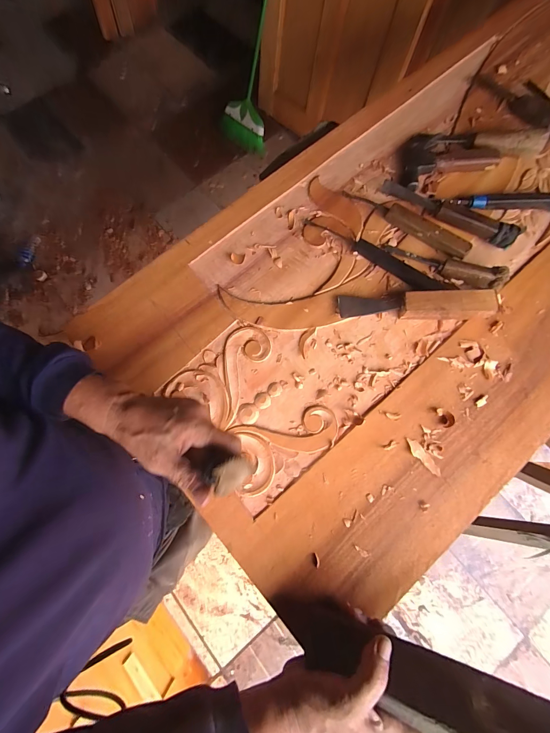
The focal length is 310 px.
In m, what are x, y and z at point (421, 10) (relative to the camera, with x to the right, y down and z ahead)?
(0.511, -1.240, 1.064)

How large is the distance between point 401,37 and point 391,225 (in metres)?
1.24

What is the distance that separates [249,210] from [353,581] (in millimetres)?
568

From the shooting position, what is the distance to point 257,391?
44.5cm

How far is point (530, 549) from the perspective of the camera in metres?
1.10

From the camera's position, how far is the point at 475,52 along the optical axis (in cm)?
59.7

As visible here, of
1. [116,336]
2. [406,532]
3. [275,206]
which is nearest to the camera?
[406,532]

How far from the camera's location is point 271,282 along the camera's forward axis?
1.599 ft

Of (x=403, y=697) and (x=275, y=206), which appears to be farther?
(x=275, y=206)

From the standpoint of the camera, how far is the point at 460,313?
0.44m

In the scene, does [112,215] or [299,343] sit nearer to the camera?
[299,343]

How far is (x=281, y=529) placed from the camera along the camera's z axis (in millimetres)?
393

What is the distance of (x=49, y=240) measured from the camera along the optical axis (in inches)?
61.25

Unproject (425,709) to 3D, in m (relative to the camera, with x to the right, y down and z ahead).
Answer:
(0.135, 0.307, 0.273)

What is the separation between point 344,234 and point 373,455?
351 millimetres

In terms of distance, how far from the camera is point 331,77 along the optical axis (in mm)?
1454

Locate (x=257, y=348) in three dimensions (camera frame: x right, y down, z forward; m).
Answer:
(-0.026, -0.027, 0.457)

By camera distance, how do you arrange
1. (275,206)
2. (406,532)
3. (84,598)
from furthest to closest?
(275,206) → (406,532) → (84,598)

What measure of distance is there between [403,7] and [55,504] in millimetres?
1764

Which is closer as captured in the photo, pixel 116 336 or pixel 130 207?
pixel 116 336

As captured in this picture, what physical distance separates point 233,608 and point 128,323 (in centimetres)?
119.0

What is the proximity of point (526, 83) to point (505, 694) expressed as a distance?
91.5cm

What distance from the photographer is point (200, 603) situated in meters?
1.15
